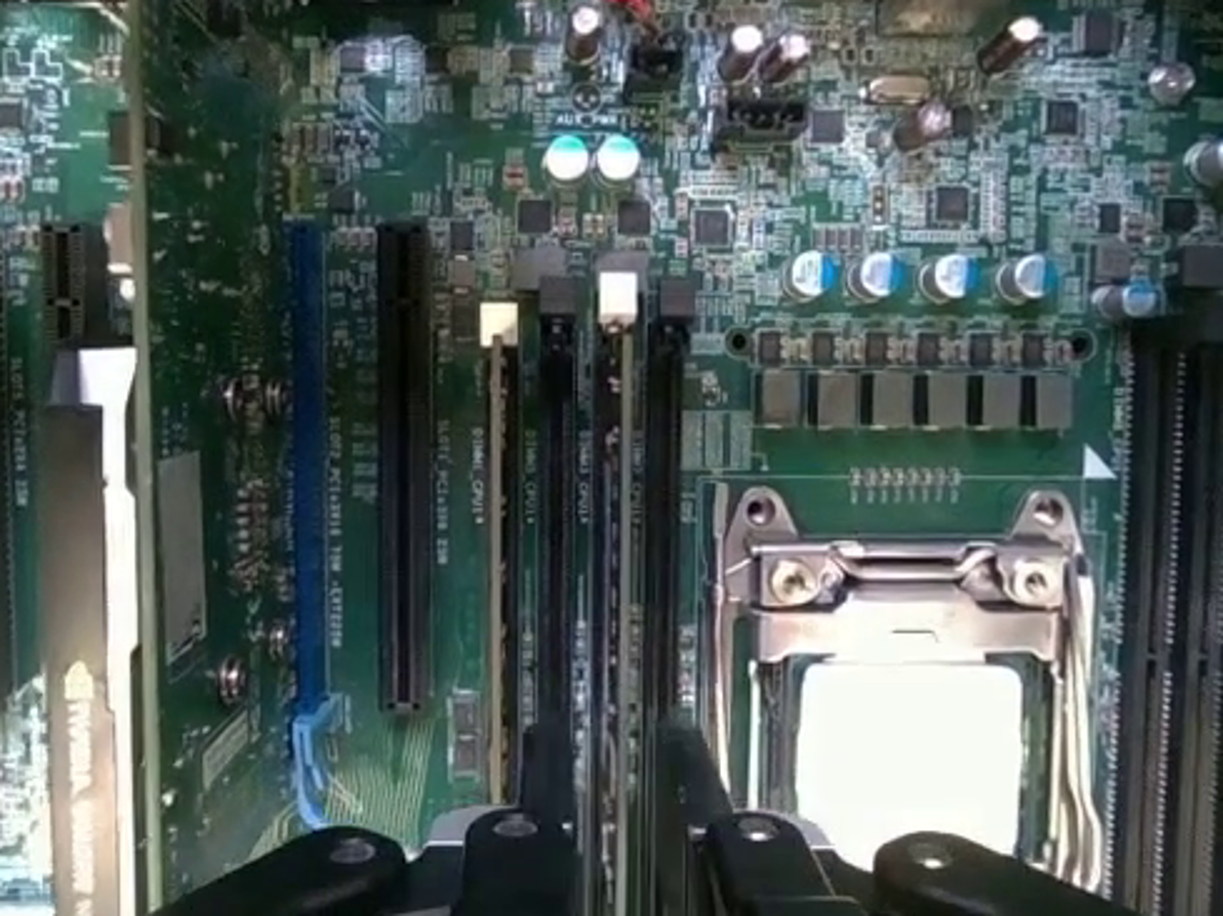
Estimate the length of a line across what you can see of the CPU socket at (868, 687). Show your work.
Physical size: about 7.3 cm
Opposite edges: (711, 686), (1091, 689)
Size in the image = sqrt((1091 - 711)^2 + (689 - 686)^2) = 380 px
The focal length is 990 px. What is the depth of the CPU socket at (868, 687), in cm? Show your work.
Distance = focal length * physical size / size in the image = 990 * 7.3 / 380 = 19.0 cm
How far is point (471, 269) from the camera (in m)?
0.186
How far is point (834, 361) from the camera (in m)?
0.187
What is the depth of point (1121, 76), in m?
0.185
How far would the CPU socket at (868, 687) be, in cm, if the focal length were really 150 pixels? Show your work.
Distance = focal length * physical size / size in the image = 150 * 7.3 / 380 = 2.9 cm
